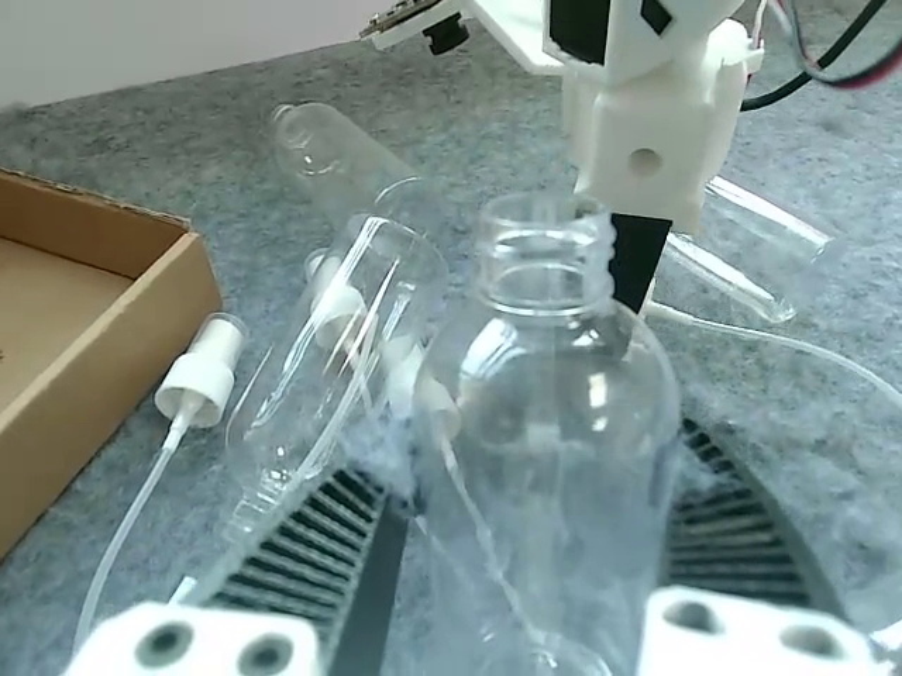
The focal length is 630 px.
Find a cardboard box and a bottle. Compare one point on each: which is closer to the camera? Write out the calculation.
Cardboard box: pixel (107, 285), depth ≈ 27.3 cm
Bottle: pixel (546, 472), depth ≈ 11.4 cm
Depths: 11.4 < 27.3
Closer: bottle
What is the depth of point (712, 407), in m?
0.231
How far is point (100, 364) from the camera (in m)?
0.209
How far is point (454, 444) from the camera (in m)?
0.117
